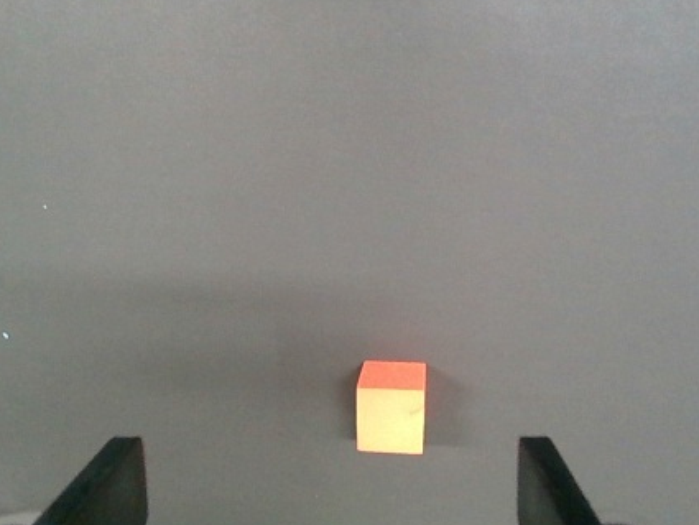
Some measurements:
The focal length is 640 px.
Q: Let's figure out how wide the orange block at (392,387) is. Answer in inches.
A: 2.3in
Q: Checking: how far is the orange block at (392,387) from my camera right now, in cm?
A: 57.3cm
